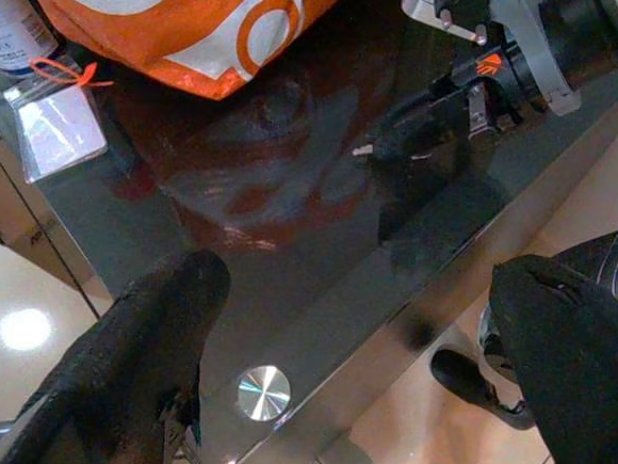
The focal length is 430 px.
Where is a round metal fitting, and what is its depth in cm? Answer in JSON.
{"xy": [263, 392], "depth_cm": 21.5}
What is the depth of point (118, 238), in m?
0.27
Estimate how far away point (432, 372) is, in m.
0.75
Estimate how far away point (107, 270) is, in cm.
25.9
